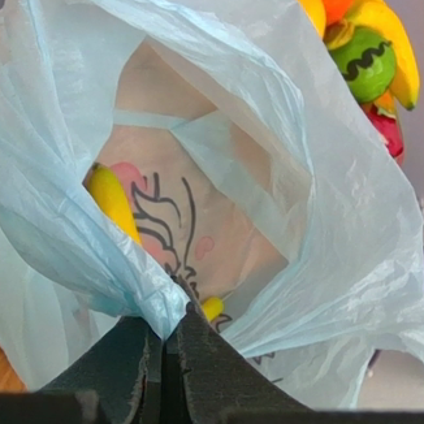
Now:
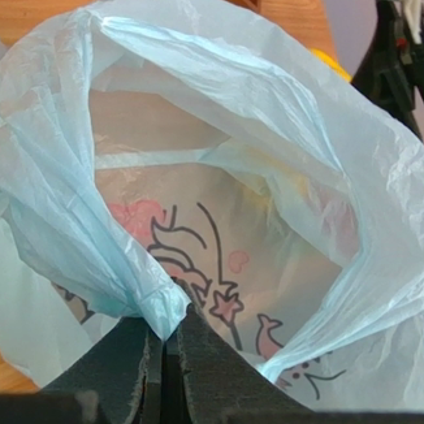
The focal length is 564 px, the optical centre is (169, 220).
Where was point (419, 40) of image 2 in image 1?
moved
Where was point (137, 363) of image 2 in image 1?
on the gripper
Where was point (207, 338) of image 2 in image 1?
on the gripper
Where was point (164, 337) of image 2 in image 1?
on the gripper
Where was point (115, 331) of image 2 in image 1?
on the gripper
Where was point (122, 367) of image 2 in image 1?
on the gripper
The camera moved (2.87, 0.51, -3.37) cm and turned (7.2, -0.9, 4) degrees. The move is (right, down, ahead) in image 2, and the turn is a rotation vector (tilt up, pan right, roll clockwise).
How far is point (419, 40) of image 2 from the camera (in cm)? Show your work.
Match in image 1: it moved, so can't triangulate
Depth by eye: about 43.7 cm
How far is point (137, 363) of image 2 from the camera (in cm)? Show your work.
Match in image 1: it moves with the camera, so can't triangulate
Depth by eye: about 8.9 cm
